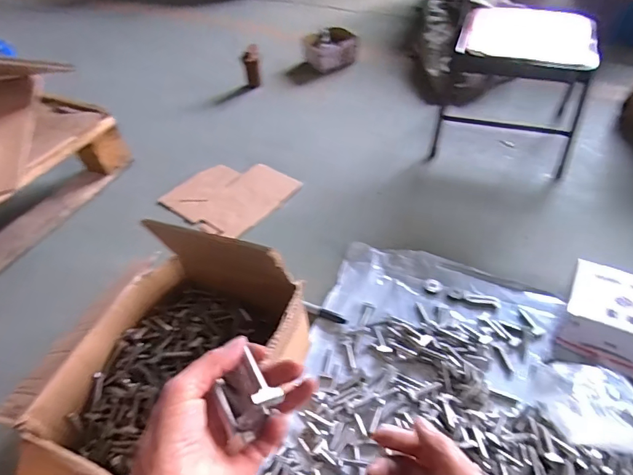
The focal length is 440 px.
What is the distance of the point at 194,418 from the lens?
284 millimetres

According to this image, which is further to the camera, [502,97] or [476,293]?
[502,97]

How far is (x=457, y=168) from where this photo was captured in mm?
1114

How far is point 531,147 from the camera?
109.5 cm

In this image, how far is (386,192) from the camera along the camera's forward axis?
1081 mm

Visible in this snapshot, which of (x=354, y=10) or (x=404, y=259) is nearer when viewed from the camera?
(x=404, y=259)

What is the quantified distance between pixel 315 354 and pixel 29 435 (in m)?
0.425

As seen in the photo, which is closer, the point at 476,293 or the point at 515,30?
the point at 476,293

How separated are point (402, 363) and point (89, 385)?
0.492 m

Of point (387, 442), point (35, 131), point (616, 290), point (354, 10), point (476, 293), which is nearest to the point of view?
point (387, 442)

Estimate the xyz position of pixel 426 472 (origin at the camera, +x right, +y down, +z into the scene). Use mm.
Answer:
(83, 178, 334)

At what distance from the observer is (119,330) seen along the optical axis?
70.4 centimetres

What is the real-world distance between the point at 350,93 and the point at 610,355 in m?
1.014

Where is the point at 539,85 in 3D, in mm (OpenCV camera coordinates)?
(634, -430, 1258)

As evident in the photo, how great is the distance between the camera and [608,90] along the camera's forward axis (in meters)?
1.334

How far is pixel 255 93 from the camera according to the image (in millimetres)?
1497

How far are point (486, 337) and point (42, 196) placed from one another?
1.073 meters

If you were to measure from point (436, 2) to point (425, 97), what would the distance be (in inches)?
17.94

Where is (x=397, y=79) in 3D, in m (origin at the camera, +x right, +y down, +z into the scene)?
(0.263, -0.513, 1.434)

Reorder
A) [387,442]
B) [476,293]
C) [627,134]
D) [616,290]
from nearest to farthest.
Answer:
1. [387,442]
2. [616,290]
3. [476,293]
4. [627,134]

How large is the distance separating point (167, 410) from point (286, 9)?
245.4 centimetres

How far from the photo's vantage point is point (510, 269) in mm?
894

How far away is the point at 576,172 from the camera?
1099 mm
